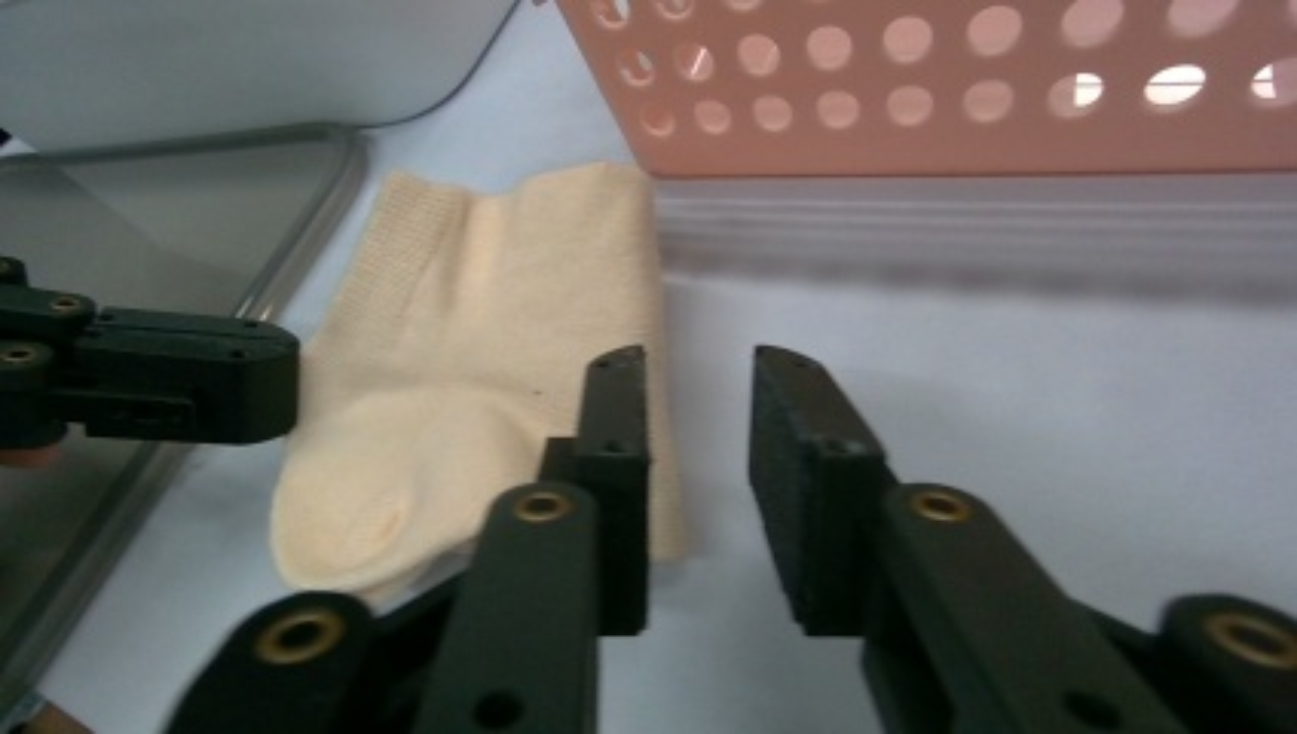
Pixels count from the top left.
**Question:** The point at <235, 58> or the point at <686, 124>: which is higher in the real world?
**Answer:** The point at <235, 58> is higher.

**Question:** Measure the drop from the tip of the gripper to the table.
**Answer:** I'd estimate 1.0 inches.

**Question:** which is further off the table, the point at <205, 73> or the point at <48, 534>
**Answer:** It's the point at <205, 73>.

